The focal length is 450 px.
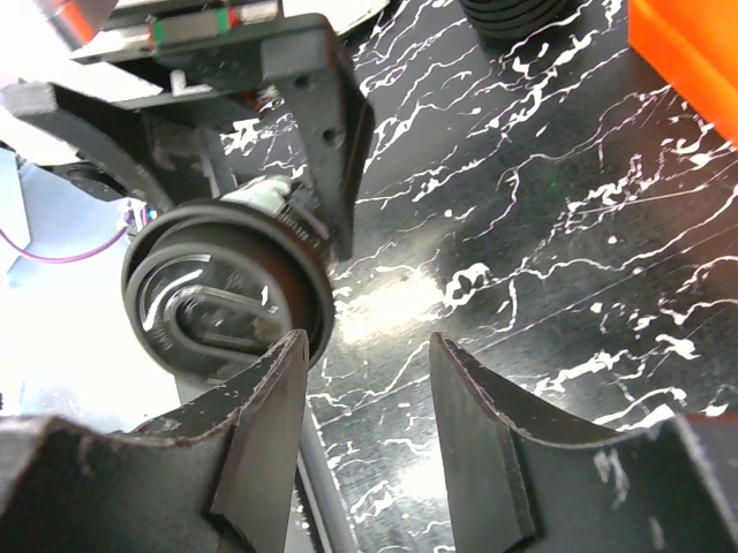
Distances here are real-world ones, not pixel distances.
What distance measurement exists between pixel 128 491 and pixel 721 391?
13.11 inches

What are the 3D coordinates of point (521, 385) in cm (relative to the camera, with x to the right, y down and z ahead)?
(10.9, 7.6, 33.1)

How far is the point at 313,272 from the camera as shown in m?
0.17

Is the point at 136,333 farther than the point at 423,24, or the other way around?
the point at 423,24

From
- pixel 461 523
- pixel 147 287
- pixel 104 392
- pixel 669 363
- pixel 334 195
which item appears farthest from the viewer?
pixel 104 392

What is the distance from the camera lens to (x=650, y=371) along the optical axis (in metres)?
0.29

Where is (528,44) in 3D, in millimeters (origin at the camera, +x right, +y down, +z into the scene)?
(127, -195, 367)

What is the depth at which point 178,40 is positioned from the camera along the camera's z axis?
0.482 feet

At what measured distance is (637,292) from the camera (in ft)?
1.00

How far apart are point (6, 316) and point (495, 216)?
80.7 centimetres

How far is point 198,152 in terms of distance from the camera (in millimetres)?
243

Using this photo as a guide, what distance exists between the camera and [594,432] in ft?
0.24

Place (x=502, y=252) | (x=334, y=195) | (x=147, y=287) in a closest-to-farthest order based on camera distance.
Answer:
(x=147, y=287), (x=334, y=195), (x=502, y=252)

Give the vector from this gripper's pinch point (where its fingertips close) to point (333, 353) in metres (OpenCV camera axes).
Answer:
(-0.035, 0.047, 0.266)

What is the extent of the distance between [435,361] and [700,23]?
0.25 m

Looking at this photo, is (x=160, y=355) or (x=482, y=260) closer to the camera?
(x=160, y=355)

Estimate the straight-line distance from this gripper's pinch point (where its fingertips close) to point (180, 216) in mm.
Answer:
86

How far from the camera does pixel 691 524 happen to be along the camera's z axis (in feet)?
0.11

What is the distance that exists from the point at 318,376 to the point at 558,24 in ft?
1.18

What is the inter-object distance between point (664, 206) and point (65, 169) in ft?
1.71

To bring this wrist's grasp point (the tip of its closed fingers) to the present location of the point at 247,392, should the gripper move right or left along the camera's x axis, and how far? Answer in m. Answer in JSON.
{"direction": "left", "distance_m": 0.024}

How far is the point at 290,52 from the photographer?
0.14m

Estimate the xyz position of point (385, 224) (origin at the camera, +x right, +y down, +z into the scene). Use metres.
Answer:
(0.011, -0.052, 0.409)

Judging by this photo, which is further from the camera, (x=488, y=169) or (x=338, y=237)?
(x=488, y=169)

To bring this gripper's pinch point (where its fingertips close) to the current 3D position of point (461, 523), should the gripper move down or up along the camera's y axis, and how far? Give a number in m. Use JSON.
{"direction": "down", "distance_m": 0.033}

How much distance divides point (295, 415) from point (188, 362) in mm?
84

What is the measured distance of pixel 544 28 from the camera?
1.190 ft
